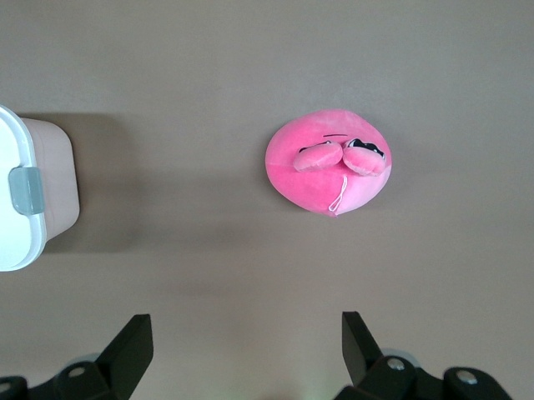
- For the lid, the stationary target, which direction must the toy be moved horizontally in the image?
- left
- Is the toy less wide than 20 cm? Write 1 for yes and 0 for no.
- 1
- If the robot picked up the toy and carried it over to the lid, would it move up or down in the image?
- down
